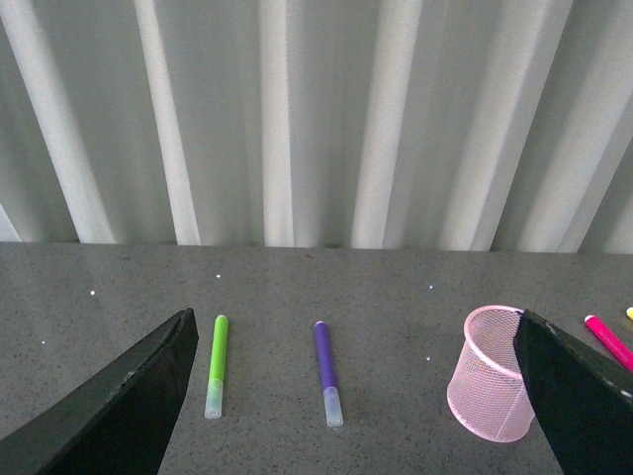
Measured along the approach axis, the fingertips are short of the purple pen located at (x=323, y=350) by 10 inches.
